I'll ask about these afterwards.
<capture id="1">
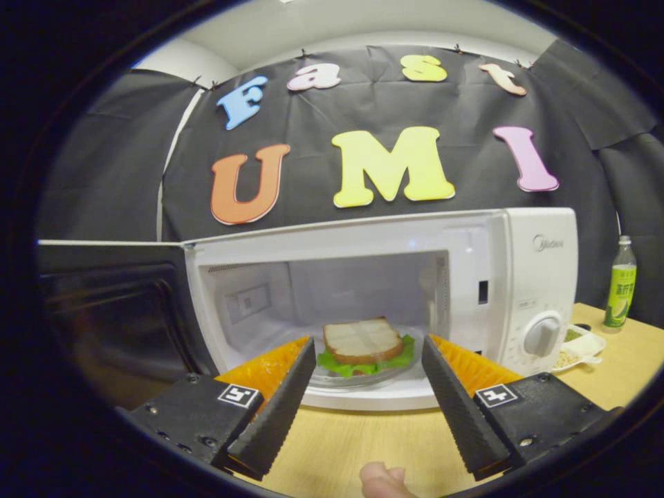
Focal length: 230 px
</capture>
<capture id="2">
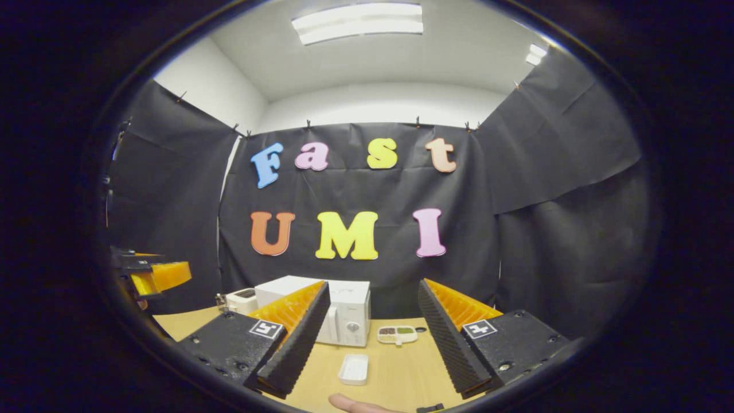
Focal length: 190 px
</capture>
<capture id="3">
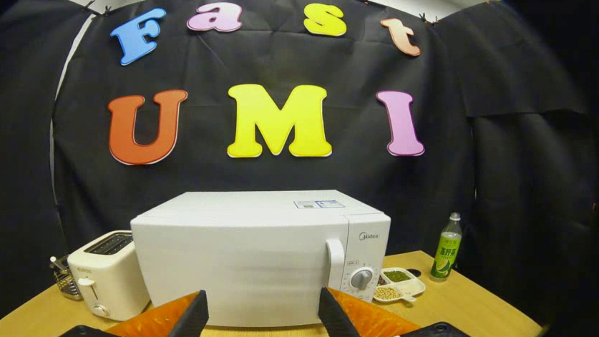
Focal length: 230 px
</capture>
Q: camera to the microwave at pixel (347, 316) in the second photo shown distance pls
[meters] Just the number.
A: 0.517
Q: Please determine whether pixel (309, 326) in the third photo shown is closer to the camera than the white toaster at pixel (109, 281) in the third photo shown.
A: No
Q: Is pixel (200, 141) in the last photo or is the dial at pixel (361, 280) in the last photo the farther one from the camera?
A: pixel (200, 141) in the last photo
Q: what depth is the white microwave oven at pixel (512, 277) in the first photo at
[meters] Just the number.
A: 0.126
